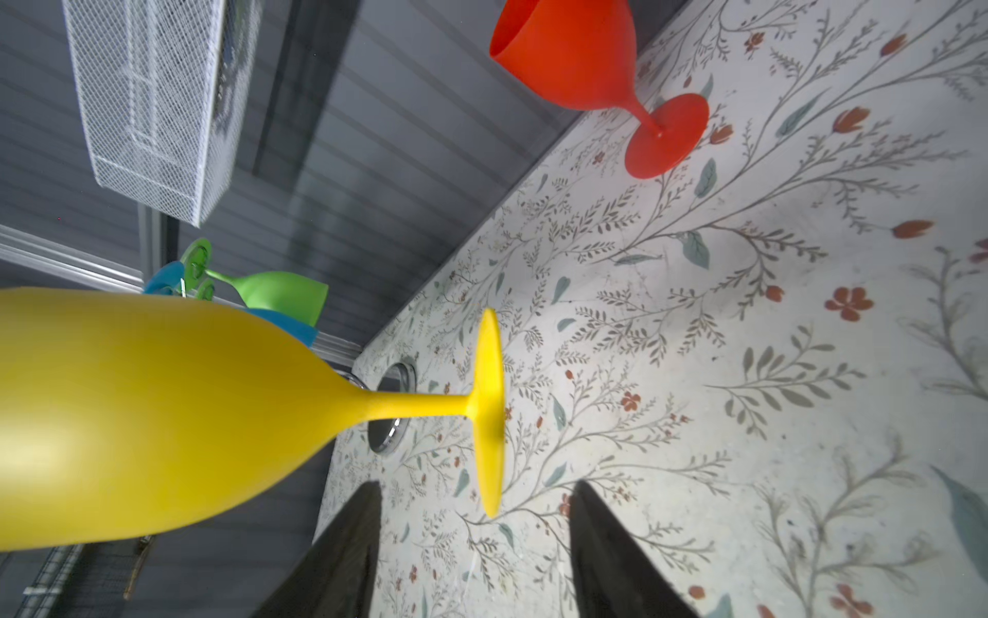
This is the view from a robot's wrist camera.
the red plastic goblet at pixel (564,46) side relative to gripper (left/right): right
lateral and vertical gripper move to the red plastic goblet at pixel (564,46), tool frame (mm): right 60; up 124
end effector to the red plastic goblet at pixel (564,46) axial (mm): 206
